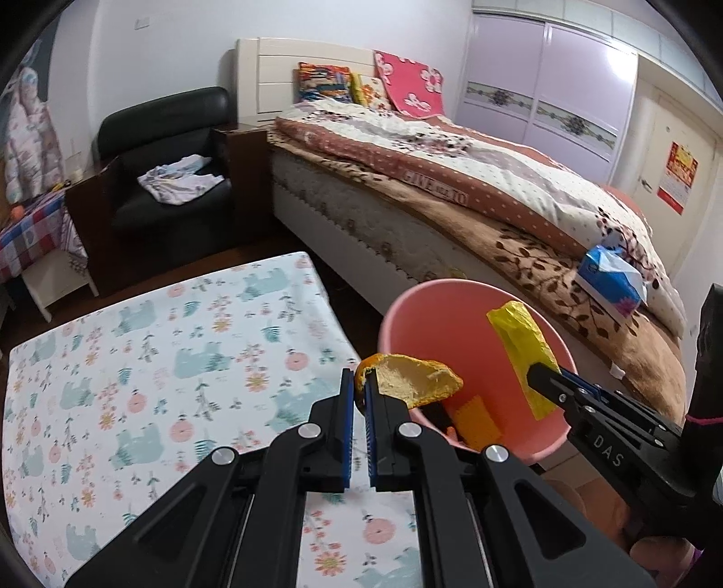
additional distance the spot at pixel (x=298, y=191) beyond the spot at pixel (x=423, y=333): 66.0 centimeters
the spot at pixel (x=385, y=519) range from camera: 16.0 centimeters
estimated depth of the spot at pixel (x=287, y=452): 6.5 centimeters
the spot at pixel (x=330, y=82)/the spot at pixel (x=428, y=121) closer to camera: The spot at pixel (x=330, y=82)
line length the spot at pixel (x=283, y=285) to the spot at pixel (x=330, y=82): 169.0 centimeters
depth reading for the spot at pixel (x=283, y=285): 32.8 centimeters
